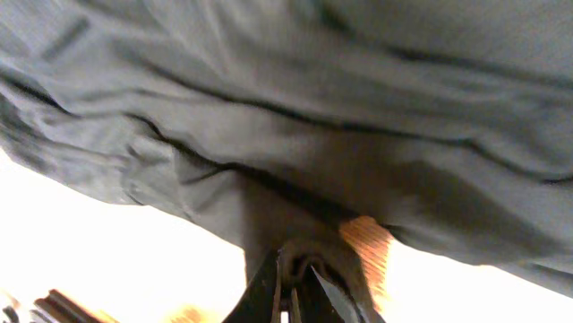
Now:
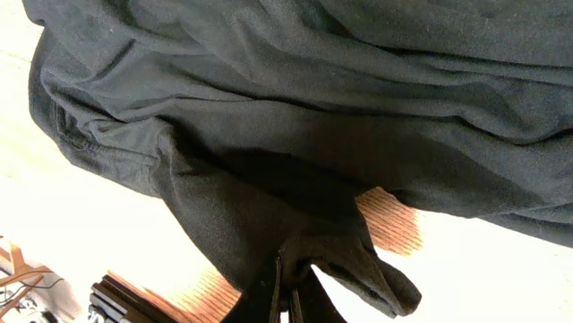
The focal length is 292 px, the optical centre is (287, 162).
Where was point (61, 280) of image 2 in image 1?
out of view
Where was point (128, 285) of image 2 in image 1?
[77, 303]
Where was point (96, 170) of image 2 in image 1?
[38, 168]
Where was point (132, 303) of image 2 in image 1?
[79, 322]
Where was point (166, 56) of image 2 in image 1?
[123, 41]
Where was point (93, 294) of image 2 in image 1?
[34, 311]
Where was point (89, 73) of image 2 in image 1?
[31, 53]
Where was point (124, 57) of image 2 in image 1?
[72, 39]
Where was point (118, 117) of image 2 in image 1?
[68, 109]
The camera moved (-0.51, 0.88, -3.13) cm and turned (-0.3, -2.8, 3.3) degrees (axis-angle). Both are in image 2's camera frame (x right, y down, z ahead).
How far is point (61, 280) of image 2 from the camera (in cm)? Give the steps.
Same point in image 1: out of view, so can't triangulate
Depth ≈ 37.1 cm
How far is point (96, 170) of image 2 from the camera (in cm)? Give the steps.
Same point in image 1: (38, 168)
Lens distortion: small
Corrected for the turn = (38, 168) rotated by (0.3, 2.8, -3.3) degrees = (62, 180)
Disparity in x = 62 - 96 = -34 px
Pixels from centre = 62 - 287 = -225 px
Depth = (focal length · move right - pixels from centre · move ahead) / disparity = (292 · (-0.51) - (-225) · (-3.13)) / (-34) = (-148.92 - 704.25) / (-34) = -853.17 / (-34) = 25.1 cm
